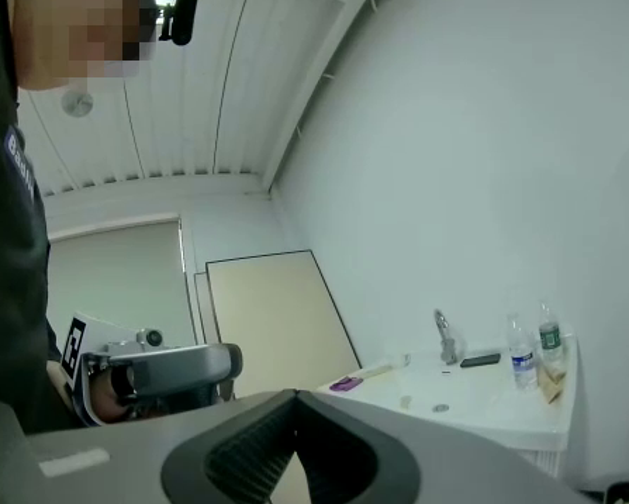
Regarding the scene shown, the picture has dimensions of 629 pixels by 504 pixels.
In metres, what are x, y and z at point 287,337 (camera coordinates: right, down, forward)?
(-0.190, 0.602, 1.416)

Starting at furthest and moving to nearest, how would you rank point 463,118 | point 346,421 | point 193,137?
point 193,137
point 463,118
point 346,421

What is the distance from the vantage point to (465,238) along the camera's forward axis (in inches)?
32.05

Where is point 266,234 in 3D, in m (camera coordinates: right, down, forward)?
(-0.490, -0.188, 2.175)

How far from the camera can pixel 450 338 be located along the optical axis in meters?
0.760

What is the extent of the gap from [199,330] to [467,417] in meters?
1.801

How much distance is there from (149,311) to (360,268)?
1811 mm

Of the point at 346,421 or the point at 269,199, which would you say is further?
the point at 269,199

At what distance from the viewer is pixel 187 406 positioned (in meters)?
0.117

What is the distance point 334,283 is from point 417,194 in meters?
0.911

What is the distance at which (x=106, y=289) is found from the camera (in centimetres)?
145.7

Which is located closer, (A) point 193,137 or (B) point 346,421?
(B) point 346,421

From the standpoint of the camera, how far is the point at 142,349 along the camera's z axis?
0.147m

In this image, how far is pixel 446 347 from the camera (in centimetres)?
76.0

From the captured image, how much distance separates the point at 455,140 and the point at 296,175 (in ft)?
4.953

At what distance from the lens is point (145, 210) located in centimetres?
181.8

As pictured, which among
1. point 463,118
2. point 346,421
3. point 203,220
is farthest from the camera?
point 203,220

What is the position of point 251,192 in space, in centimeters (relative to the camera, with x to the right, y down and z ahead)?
(-72.2, -70.5, 240.9)

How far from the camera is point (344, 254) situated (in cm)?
154.2

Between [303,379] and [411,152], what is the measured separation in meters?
1.526

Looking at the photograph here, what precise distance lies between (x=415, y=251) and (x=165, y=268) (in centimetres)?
205.6

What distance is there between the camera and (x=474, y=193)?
769mm

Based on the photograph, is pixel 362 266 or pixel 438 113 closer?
pixel 438 113
